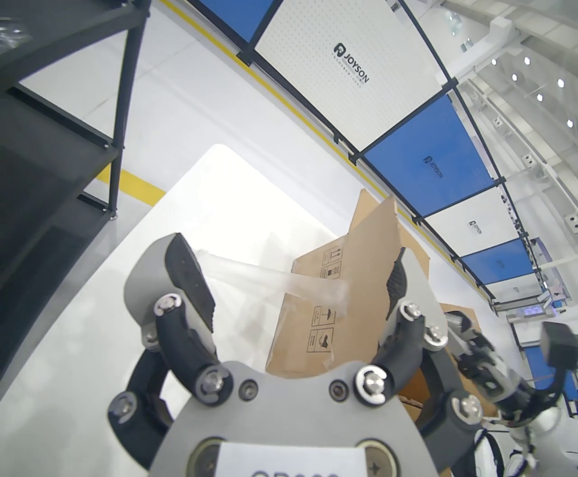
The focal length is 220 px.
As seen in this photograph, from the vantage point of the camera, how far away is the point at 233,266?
0.403 meters

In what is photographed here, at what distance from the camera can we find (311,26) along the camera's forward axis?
1602 millimetres

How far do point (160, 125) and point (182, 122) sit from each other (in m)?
0.133

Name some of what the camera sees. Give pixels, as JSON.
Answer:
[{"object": "clear crumpled plastic sheet", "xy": [271, 279]}]

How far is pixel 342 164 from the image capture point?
2.325 metres

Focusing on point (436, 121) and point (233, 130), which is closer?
point (233, 130)

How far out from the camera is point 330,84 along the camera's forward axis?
1936 mm

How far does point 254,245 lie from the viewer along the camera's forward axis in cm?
45.5

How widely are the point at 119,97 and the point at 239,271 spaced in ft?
1.457

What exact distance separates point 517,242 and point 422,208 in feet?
5.681

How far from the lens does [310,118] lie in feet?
7.307

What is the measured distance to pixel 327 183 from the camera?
1973 mm

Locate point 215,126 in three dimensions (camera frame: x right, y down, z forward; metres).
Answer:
(-0.509, -0.727, 1.366)

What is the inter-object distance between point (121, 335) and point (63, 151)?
495 millimetres

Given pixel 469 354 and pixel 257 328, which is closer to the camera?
pixel 469 354

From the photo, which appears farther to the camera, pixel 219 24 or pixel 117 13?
pixel 219 24

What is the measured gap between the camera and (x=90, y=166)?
19.32 inches

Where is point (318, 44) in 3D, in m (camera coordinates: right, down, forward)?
(0.194, -1.595, 1.699)
